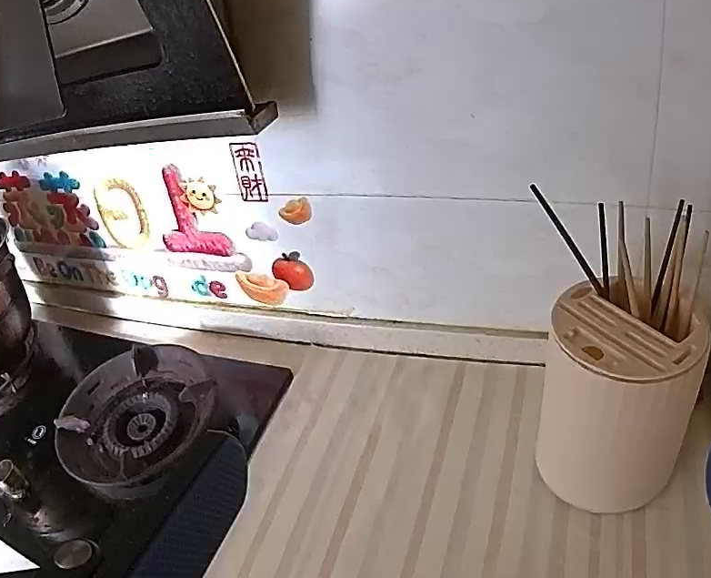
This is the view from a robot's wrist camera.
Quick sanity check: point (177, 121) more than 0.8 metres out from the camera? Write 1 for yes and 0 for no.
0

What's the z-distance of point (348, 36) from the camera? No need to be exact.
Approximately 0.48 metres

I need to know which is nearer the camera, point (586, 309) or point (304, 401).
Point (586, 309)

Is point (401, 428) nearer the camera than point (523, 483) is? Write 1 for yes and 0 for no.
0

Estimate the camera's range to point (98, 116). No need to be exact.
Approximately 0.54 metres

